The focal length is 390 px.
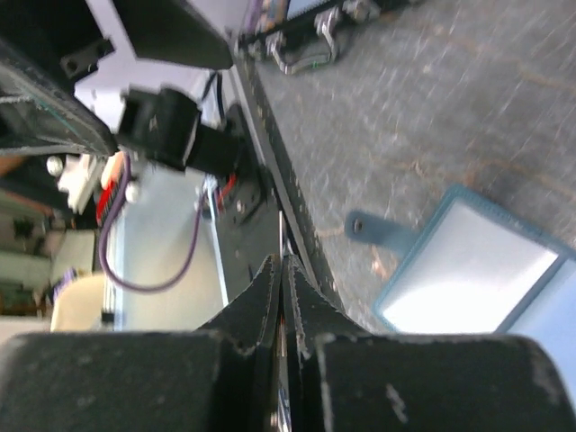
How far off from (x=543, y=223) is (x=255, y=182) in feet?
1.00

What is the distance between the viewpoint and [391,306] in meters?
0.25

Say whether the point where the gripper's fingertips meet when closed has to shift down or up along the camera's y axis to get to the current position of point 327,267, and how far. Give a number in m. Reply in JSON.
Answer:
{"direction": "down", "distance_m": 0.028}

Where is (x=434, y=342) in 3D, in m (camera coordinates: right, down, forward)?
(0.013, 0.011, 0.034)

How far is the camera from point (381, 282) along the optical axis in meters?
0.29

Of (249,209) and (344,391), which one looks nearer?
(344,391)

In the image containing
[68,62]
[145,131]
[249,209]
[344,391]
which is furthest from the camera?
[249,209]

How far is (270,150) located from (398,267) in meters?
0.25

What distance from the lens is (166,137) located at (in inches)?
16.26

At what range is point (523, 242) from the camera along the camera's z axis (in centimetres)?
21.4

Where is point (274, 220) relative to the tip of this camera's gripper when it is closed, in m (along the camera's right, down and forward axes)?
(-0.012, -0.012, 0.266)

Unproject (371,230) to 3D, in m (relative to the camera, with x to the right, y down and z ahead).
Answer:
(0.056, 0.010, 0.260)

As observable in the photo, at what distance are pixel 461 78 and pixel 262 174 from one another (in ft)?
0.79

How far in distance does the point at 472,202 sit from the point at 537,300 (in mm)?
70

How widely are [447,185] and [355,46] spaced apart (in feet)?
0.64

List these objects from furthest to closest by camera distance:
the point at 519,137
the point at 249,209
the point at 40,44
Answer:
1. the point at 249,209
2. the point at 519,137
3. the point at 40,44

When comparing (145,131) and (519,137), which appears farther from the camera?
(145,131)

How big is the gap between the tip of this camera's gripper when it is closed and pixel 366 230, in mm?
123

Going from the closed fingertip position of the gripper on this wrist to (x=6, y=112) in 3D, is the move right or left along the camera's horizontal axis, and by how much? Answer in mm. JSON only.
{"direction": "left", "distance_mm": 120}

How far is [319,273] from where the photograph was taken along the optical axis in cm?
35.0

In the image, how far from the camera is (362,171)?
33.7 centimetres

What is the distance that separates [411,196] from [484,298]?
97 mm

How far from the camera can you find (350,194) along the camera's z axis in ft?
1.12

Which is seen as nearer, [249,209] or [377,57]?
[377,57]

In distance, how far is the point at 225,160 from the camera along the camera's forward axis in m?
0.48

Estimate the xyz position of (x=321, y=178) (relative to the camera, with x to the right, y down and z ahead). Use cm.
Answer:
(3.3, -3.6, 37.9)

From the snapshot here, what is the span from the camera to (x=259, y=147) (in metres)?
0.48
